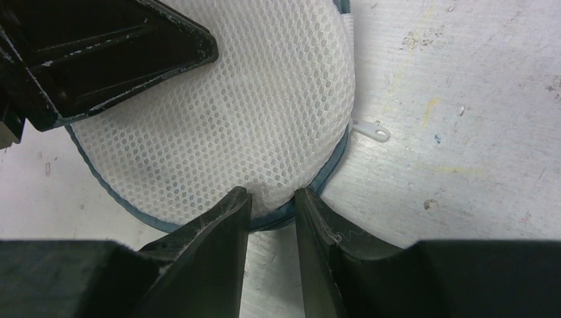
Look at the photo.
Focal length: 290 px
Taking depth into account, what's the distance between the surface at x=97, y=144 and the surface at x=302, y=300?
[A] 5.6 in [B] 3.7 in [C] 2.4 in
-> A
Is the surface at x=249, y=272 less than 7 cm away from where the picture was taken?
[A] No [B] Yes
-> A
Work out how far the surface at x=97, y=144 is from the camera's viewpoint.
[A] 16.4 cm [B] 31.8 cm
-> A
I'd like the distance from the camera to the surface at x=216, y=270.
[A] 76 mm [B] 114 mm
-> A
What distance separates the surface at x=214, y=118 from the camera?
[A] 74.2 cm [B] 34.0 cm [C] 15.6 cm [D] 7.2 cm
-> C
